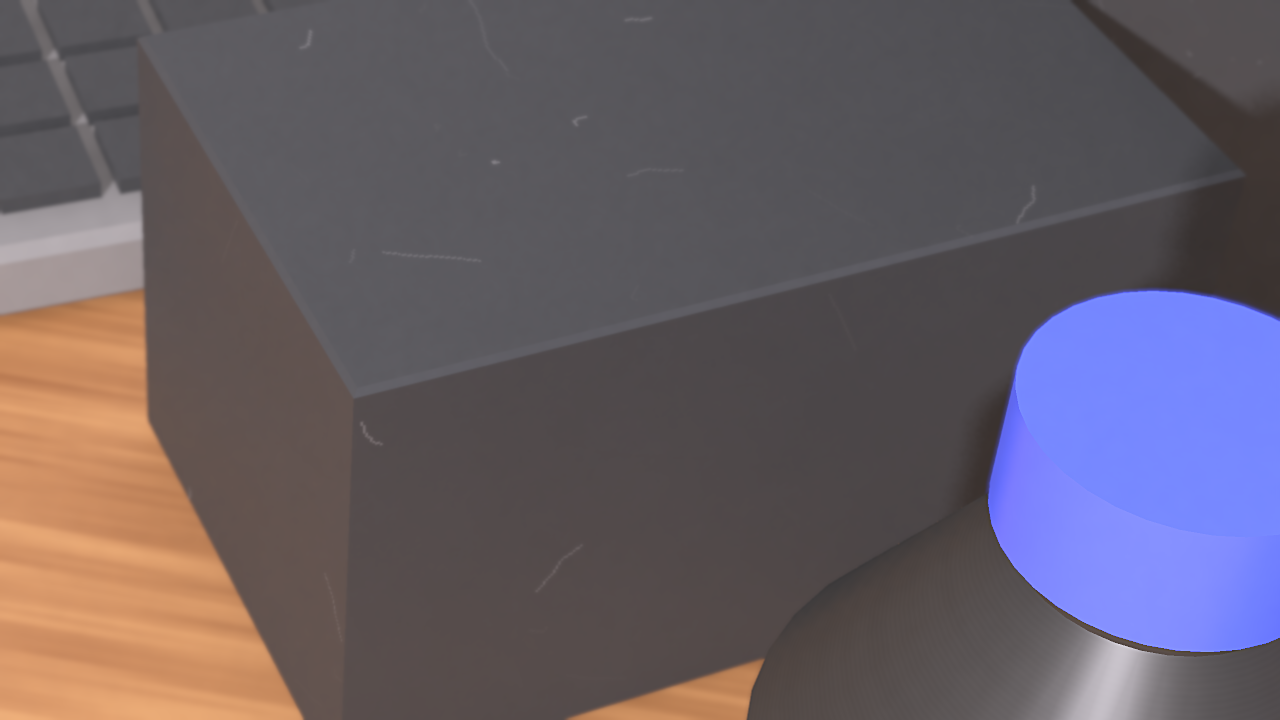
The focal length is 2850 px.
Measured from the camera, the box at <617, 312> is 354 mm away.
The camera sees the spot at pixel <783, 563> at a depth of 398 mm.
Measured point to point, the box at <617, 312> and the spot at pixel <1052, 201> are 65 mm apart.
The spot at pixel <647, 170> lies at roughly 377 mm from the camera.
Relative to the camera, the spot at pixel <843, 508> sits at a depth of 396 mm.
